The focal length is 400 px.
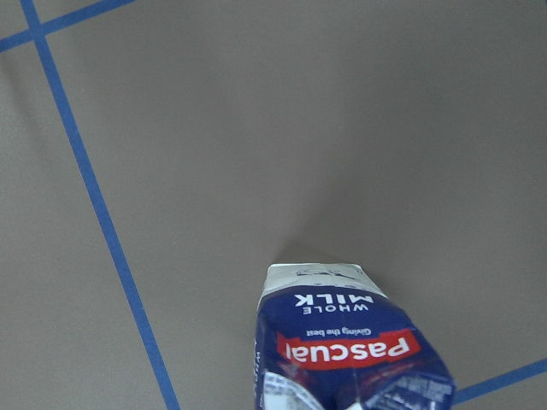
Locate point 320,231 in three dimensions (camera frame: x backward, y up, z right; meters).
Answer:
(-0.321, -0.019, 0.037)

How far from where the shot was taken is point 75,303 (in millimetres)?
327

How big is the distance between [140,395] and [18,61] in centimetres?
29.4

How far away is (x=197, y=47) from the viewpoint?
0.323 metres

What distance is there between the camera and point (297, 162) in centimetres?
32.1

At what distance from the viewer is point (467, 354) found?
319mm

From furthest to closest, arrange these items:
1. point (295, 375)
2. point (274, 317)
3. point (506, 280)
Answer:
point (506, 280)
point (274, 317)
point (295, 375)

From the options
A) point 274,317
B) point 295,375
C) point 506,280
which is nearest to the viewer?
point 295,375

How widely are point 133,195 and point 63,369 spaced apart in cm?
15.6

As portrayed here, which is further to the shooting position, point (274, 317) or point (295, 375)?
point (274, 317)

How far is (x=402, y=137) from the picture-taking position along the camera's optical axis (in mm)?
319

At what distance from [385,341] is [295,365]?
0.040 m

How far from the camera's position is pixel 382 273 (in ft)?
1.050

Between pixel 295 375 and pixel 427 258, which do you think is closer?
pixel 295 375

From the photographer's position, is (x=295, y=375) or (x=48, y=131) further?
(x=48, y=131)

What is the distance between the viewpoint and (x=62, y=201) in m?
0.326

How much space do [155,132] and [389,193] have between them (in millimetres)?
196

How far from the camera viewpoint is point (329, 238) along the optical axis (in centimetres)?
32.1

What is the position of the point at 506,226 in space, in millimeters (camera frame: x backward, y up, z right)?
(-317, -16, 186)

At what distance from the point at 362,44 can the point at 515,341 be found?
10.55 inches

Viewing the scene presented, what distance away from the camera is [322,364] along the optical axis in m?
0.158

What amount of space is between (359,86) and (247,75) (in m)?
0.091

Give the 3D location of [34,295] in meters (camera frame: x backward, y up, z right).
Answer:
(-0.328, -0.073, -0.198)
